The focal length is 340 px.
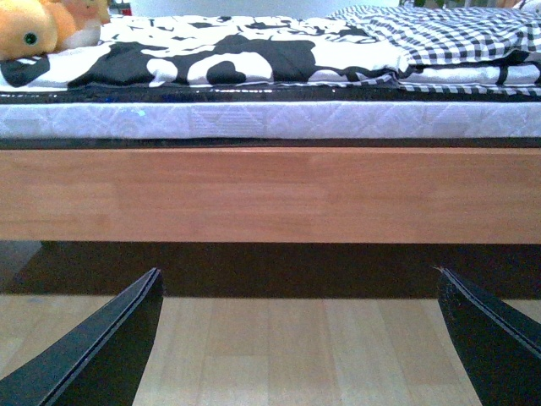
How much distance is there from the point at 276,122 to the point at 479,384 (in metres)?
0.445

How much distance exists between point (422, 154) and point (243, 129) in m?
0.264

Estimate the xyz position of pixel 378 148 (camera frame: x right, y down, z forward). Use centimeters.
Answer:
(16.1, -8.6, 50.0)

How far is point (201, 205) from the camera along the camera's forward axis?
0.535 m

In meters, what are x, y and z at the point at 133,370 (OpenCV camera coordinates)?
(-0.034, 0.041, 0.083)

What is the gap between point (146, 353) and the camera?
0.090m

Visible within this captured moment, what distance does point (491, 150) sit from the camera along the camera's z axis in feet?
1.628

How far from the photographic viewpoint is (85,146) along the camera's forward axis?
0.509m

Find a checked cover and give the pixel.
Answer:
(448, 34)

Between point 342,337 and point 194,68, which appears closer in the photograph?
point 194,68

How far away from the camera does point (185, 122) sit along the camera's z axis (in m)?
0.489

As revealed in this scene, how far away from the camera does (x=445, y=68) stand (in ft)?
1.695

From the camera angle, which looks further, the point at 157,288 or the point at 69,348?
the point at 157,288

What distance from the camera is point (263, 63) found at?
20.17 inches

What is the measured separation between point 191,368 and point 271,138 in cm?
46.9

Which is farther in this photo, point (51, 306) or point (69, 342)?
point (51, 306)

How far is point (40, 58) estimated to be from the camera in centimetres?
54.9

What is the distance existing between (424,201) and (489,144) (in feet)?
0.419
